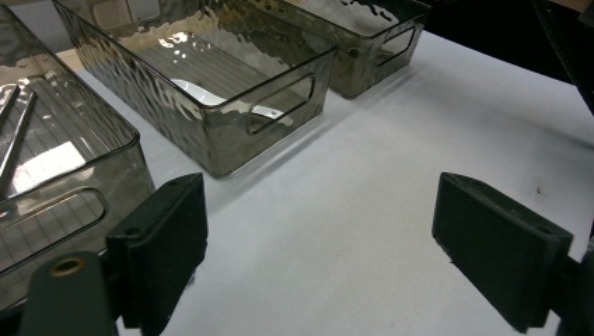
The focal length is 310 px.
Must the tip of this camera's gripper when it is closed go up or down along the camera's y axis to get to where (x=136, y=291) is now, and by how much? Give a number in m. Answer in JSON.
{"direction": "down", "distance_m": 0.018}

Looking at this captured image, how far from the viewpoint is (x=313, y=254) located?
0.223 meters

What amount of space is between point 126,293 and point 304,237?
175 millimetres

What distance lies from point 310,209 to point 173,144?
14.3 cm

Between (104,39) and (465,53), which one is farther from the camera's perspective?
(465,53)

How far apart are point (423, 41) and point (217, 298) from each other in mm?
500

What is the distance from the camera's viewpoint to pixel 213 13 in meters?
0.384

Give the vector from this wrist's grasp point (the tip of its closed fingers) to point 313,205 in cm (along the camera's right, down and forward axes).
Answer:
(0.4, 2.3, 13.9)

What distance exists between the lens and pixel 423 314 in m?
0.202

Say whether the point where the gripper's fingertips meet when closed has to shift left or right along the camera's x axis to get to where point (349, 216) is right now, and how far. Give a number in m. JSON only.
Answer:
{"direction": "right", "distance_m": 0.033}

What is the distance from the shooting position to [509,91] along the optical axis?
41.5cm

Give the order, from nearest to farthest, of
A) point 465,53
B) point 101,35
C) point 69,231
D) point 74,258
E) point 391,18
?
1. point 74,258
2. point 69,231
3. point 101,35
4. point 391,18
5. point 465,53

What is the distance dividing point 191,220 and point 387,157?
0.250 metres

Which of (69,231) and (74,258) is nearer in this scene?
(74,258)

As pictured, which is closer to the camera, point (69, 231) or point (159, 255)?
point (159, 255)

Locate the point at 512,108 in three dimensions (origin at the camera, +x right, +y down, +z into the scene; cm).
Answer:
(27.5, -7.7, 38.6)

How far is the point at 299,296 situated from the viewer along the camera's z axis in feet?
0.662

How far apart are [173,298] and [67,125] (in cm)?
29.2

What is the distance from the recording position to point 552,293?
0.209 ft

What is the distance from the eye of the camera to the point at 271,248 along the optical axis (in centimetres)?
22.3

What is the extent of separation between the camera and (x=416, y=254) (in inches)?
9.11

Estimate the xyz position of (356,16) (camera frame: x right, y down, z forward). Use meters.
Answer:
(0.090, -0.231, 0.458)

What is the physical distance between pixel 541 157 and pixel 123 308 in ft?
1.309

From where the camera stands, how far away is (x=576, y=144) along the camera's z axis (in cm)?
34.6

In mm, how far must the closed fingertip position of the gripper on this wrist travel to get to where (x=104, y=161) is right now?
129

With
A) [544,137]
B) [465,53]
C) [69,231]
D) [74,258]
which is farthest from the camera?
[465,53]

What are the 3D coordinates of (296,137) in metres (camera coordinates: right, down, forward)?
(-0.001, -0.031, 0.307)
